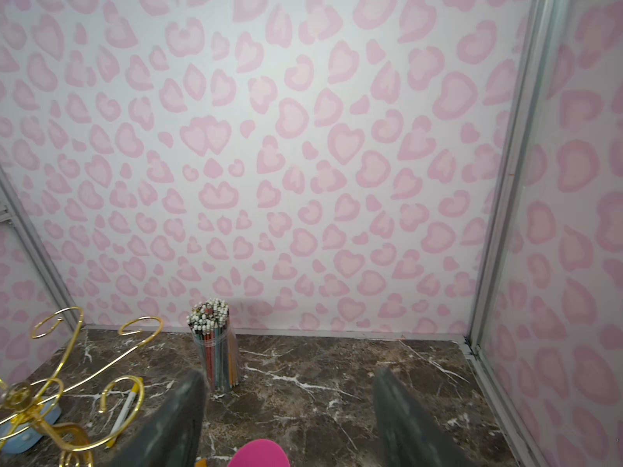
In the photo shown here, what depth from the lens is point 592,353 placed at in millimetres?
411

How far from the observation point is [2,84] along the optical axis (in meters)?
0.541

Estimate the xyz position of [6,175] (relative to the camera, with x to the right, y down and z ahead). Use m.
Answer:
(-0.816, -0.146, 0.625)

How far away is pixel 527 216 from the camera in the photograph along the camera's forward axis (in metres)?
0.520

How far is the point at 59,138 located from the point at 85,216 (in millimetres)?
190

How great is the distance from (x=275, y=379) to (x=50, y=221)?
29.37 inches

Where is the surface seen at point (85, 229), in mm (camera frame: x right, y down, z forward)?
(-633, -12, 675)

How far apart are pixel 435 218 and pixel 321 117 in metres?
0.313

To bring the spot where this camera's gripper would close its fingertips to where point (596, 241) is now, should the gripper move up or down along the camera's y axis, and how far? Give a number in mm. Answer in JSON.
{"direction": "up", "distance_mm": 41}

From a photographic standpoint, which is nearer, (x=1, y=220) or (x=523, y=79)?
(x=523, y=79)

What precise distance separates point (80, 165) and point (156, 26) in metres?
0.374

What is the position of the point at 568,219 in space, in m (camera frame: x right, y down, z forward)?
(0.387, -0.020, 0.436)

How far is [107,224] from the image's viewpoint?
665 millimetres

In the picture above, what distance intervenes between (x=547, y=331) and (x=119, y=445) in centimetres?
81.8

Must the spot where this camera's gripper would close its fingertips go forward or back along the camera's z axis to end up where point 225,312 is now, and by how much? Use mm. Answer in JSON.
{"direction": "forward", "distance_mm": 435}

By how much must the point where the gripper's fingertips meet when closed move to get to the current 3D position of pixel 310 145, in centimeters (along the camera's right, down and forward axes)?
(0.5, -22.3, 46.0)

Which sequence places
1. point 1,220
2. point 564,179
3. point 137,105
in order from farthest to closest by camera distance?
1. point 1,220
2. point 137,105
3. point 564,179

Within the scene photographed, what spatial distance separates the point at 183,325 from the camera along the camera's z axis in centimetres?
77.1

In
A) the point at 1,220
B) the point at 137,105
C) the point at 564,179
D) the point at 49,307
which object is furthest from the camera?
the point at 49,307

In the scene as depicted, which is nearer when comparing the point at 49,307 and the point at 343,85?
the point at 343,85

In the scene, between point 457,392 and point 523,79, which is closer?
point 523,79

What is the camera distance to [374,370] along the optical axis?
0.602m

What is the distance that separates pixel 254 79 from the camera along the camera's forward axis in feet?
1.686

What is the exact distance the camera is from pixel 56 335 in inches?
29.78

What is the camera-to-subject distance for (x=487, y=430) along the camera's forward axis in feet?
1.606

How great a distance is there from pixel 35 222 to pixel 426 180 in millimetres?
1033

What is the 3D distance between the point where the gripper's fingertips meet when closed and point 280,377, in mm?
573
